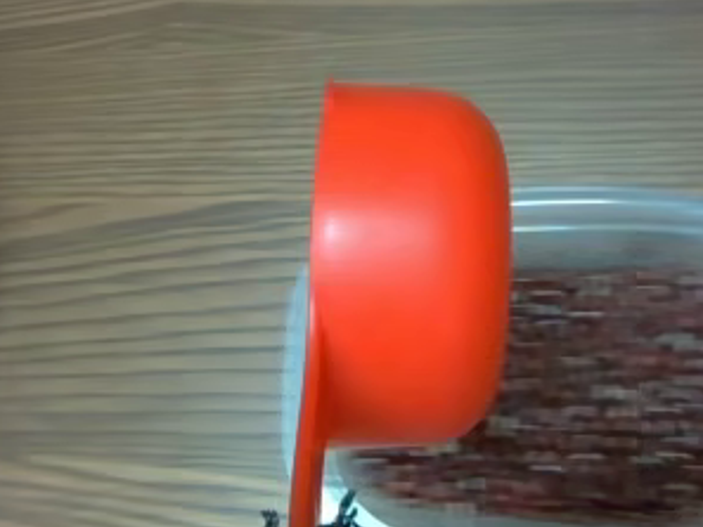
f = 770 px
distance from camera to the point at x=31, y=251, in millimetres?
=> 365 millimetres.
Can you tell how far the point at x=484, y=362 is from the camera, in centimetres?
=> 11.2 centimetres.
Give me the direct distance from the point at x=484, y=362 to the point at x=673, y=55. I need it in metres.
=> 0.256 metres.
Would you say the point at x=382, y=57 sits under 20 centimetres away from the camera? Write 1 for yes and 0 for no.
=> 0
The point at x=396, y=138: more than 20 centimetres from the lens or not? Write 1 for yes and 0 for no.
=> 0
